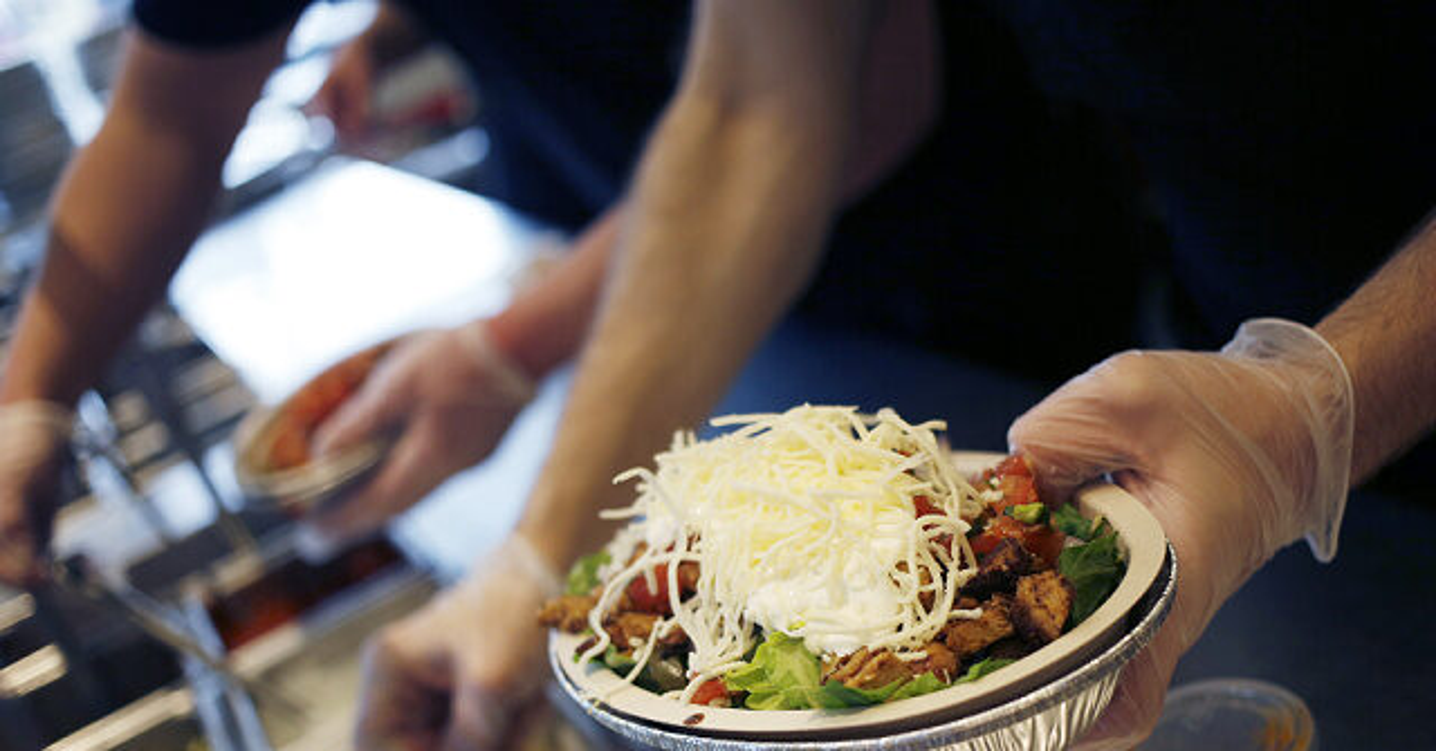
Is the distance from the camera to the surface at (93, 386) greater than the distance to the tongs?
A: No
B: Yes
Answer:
B
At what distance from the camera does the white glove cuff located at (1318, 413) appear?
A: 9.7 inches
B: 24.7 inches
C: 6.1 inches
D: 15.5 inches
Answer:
B
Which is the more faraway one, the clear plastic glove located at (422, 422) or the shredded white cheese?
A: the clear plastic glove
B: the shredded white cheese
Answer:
A
